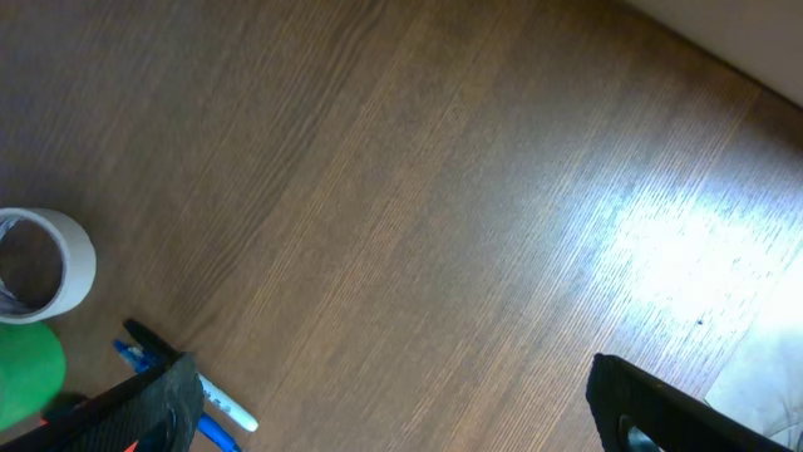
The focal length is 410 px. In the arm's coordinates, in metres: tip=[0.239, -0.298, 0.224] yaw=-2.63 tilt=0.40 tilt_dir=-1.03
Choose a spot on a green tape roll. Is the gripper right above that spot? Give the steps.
Green tape roll: at (31, 353)
Going straight down, the gripper lands at: (403, 260)
Gap right in the picture ≈ -0.289 m
Gap up in the picture ≈ -0.072 m
Picture right, in the arm's axes = (cos(yaw), sin(yaw)) = (cos(-2.63), sin(-2.63)) = (-0.872, -0.490)
Picture up, in the arm's axes = (-sin(yaw), cos(yaw)) = (0.490, -0.872)
Move = gap right × picture right + gap up × picture up = -0.289 × (-0.872, -0.490) + (-0.072) × (0.490, -0.872) = (0.217, 0.204) m
Target = tip + move = (0.239, -0.298) + (0.217, 0.204) = (0.456, -0.094) m
Distance to move = √(0.217² + 0.204²) = 0.298 m
Lined up (within 0.02 m)? 0.298 ≥ 0.02, so no
